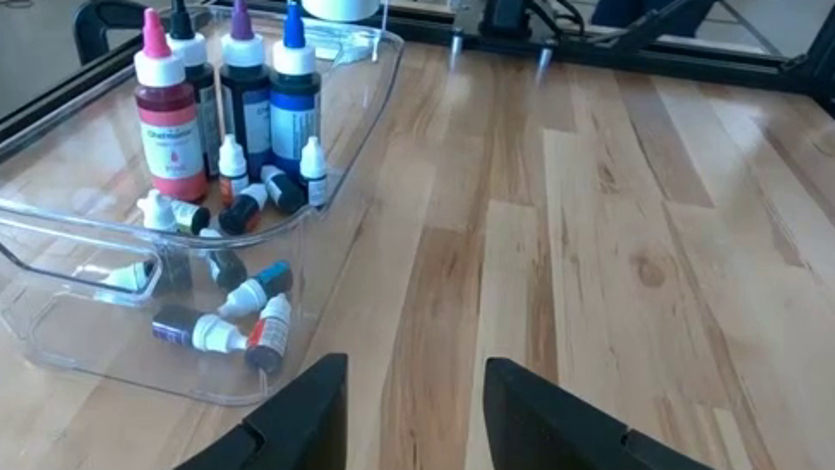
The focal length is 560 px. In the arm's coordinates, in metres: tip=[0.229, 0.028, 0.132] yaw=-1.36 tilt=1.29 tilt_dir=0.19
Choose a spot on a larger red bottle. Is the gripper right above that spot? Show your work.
Larger red bottle: pixel (163, 93)
Going straight down, the gripper lands: below the picture
Offset right in the picture ≈ -0.135 m
Offset up in the picture ≈ 0.259 m
Picture right, in the arm's axes = (cos(yaw), sin(yaw)) = (cos(-1.36), sin(-1.36)) = (0.209, -0.978)
Picture up, in the arm's axes = (-sin(yaw), cos(yaw)) = (0.978, 0.209)
Move = offset right · picture right + offset up · picture up = -0.135 · (0.209, -0.978) + 0.259 · (0.978, 0.209) = (0.225, 0.186) m
Target = tip + move = (0.229, 0.028) + (0.225, 0.186) = (0.454, 0.214) m
Length of the move = √(0.225² + 0.186²) = 0.292 m
Lined up (within 0.02 m)? 0.292 ≥ 0.02, so no
